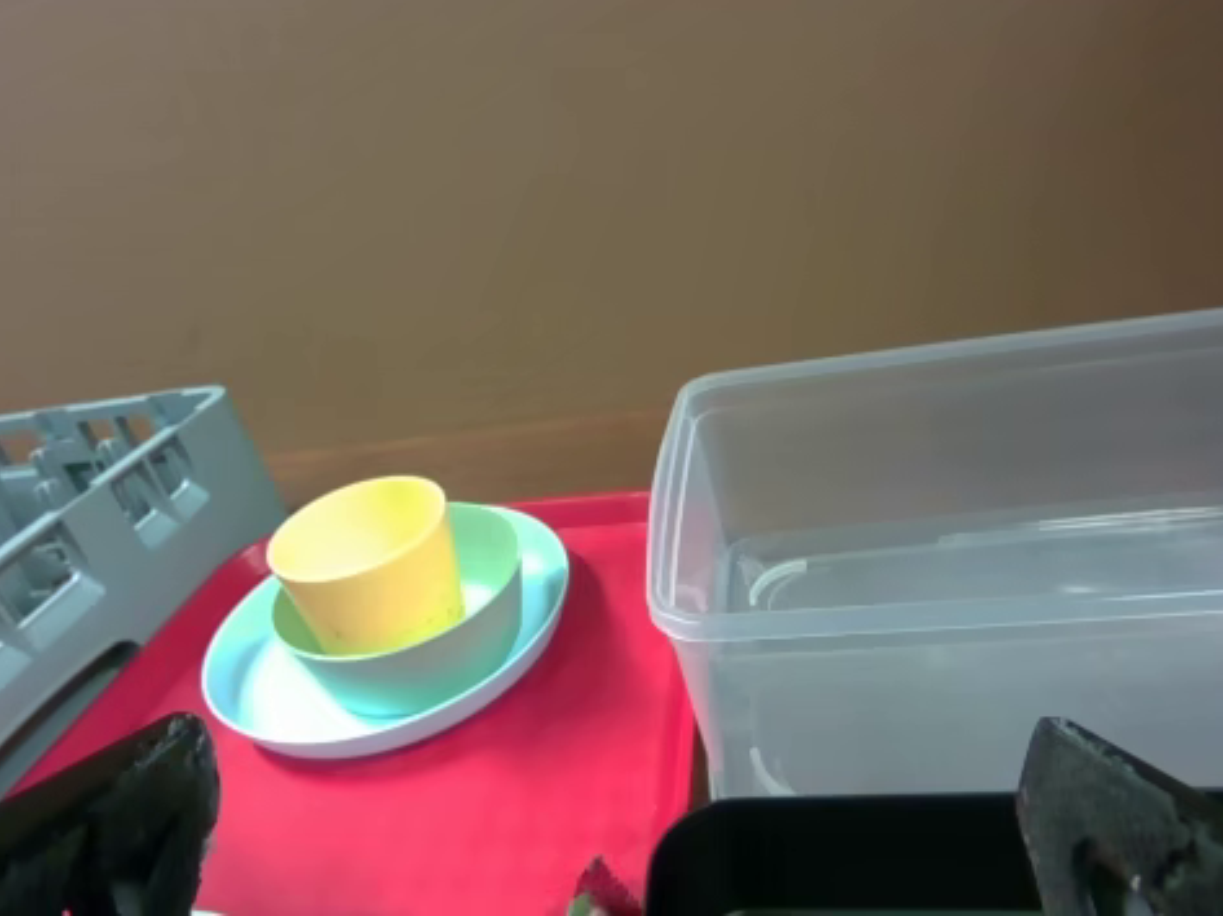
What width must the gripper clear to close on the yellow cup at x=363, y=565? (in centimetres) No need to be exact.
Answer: Best guess: 7cm.
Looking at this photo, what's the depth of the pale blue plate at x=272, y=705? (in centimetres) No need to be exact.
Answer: It's about 39cm away.
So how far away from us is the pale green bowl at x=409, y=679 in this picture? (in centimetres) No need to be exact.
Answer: 35cm.
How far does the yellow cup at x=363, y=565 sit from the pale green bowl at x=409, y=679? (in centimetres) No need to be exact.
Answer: ~5cm
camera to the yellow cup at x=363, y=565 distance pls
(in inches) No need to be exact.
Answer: Roughly 14in from the viewpoint.
